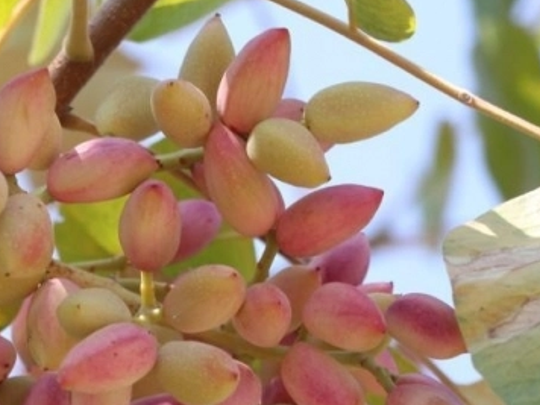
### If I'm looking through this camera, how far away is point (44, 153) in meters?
Approximately 0.450 m

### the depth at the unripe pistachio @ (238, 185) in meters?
Approximately 0.445 m

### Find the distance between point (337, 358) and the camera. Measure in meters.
Approximately 0.455 m

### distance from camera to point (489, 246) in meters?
Approximately 0.440 m

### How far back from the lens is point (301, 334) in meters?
Approximately 0.453 m

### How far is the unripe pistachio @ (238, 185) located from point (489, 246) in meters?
Approximately 0.046 m

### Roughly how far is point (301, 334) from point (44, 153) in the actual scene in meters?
Approximately 0.058 m

